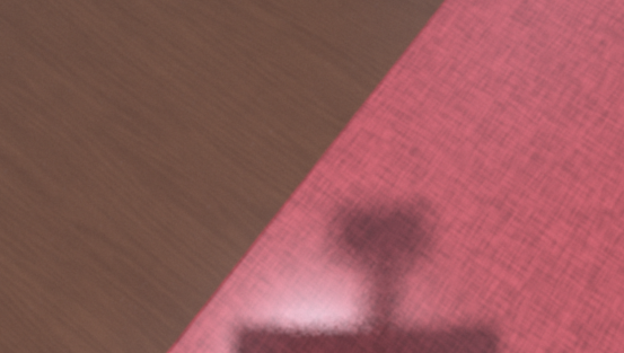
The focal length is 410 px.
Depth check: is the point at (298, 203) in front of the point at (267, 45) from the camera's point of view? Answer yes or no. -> yes
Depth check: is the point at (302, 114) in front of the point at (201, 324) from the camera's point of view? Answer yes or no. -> no
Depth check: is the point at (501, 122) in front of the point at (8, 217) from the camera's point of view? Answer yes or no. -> yes
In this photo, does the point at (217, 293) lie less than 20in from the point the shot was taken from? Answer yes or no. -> yes
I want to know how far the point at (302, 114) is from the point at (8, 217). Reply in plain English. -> Roughly 30.1in in a straight line.
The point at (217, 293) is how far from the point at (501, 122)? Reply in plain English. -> Looks like 7.2in.
